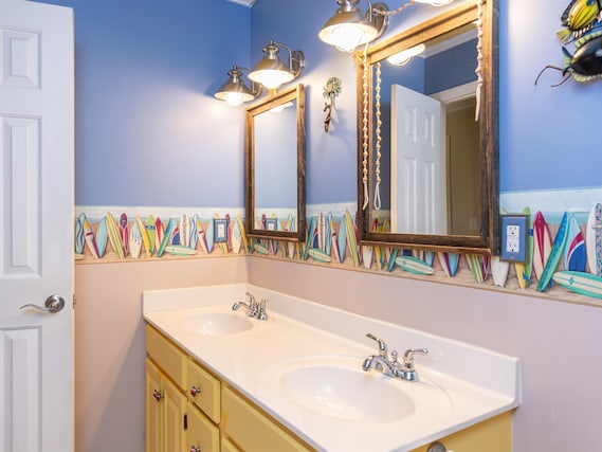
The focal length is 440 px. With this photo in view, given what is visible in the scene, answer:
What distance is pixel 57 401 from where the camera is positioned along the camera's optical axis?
5.71ft

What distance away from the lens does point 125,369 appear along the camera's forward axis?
208 cm

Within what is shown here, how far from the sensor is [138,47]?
2.08 m

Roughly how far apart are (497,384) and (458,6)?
3.42ft

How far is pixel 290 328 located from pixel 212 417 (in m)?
0.54

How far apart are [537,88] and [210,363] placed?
47.7 inches

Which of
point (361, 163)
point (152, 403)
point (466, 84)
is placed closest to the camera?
point (466, 84)

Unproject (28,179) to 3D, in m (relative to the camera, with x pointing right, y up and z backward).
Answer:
(-1.04, 0.18, -1.66)

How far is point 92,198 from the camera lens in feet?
6.53

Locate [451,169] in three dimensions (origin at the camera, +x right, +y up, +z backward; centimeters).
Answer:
(44, 16, -128)

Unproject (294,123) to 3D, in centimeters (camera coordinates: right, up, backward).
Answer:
(-3, 46, -198)

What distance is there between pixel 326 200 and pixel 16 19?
135 centimetres

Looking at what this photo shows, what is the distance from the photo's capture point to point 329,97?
5.81 feet

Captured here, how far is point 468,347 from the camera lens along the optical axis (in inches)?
48.8

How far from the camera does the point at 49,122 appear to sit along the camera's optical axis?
168 centimetres

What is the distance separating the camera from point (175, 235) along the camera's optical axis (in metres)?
2.18

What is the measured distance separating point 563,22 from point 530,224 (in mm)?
473

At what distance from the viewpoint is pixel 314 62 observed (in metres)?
1.86

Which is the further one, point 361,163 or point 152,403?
point 152,403

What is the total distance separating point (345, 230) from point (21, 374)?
137 centimetres

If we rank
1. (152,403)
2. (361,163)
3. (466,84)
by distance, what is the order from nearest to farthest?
(466,84)
(361,163)
(152,403)

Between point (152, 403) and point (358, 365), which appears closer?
point (358, 365)

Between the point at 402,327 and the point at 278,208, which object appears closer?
the point at 402,327
